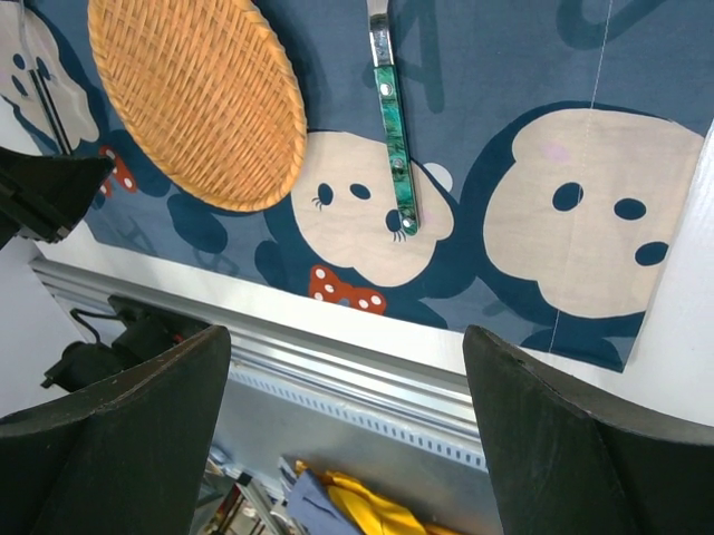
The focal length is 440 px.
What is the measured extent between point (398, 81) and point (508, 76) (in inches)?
2.36

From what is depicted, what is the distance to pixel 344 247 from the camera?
1.163ft

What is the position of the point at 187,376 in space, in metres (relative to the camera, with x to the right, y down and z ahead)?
(-0.043, 0.026, 0.110)

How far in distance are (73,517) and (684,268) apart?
0.29m

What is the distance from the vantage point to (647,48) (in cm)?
18.7

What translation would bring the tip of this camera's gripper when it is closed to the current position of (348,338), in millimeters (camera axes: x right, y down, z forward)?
(-5, 47, 293)

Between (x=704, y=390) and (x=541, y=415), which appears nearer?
(x=541, y=415)

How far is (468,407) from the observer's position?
1.390 feet

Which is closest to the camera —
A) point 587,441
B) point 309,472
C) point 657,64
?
point 587,441

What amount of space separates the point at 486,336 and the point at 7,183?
1.217ft

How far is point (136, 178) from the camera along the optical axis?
425 millimetres

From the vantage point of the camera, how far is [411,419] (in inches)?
18.99

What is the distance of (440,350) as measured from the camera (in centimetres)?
38.8

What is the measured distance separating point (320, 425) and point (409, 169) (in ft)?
1.42

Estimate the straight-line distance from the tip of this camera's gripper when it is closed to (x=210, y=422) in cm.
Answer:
5.1

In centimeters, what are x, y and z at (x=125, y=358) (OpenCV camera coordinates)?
(-29.5, 11.1, 55.4)

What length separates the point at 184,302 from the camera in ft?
1.84

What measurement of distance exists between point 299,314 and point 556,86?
1.045ft

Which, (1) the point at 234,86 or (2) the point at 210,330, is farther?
(1) the point at 234,86

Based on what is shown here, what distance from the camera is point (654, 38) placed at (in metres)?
0.18

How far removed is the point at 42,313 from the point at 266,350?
50.6 centimetres

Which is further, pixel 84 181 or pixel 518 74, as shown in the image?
pixel 84 181

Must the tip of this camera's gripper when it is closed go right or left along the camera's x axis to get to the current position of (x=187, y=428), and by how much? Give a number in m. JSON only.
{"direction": "left", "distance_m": 0.039}

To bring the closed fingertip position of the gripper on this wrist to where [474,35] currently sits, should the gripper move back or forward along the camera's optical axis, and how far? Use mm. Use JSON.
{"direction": "forward", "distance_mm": 65}

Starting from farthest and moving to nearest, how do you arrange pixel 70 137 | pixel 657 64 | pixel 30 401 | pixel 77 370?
pixel 30 401
pixel 77 370
pixel 70 137
pixel 657 64

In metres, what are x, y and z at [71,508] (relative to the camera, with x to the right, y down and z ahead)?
(-0.043, 0.036, 0.066)

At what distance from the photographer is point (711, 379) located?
282 millimetres
